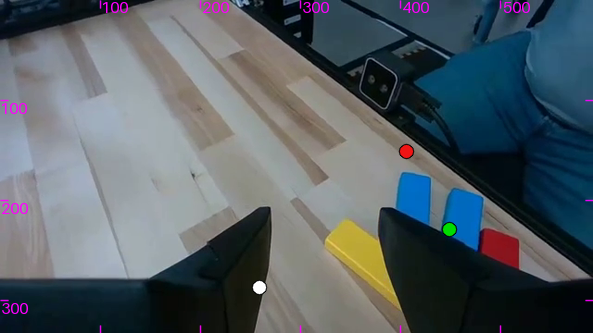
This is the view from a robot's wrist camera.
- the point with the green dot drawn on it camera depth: 8.8 inches.
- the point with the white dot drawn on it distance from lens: 3.5 inches.
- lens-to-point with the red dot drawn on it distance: 11.5 inches.
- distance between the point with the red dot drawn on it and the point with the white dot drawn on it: 9.4 inches.
